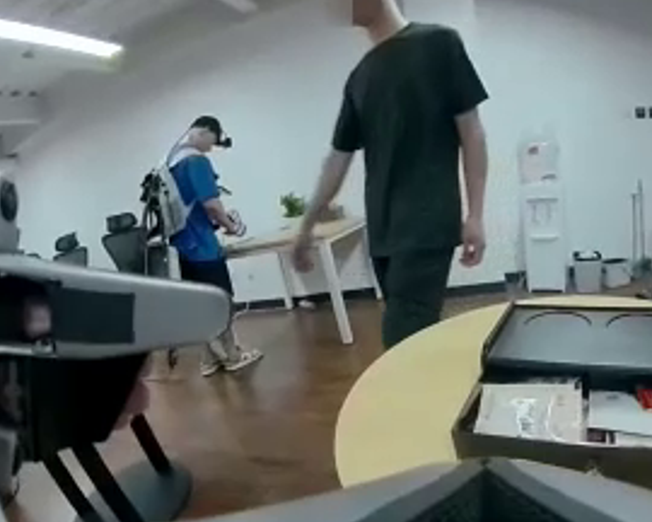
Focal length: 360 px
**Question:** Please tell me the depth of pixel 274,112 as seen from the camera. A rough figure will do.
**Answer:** Around 3.2 m.

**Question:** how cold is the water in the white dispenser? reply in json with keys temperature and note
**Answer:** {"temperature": null, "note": "can't tell the water's temperature from a photo"}

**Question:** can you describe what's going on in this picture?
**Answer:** two people are in a room with white walls, one in a dark t-shirt near a round yellowish table and one in a blue shirt and black cap standing by a wooden table further back. an open box with some packets in it sits on the round table, and there's a water dispenser against the back wall. parts of grey and black equipment show up close at the left and bottom edges.

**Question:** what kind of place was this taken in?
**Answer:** it looks like an office or workspace with white walls and a shiny brown floor.

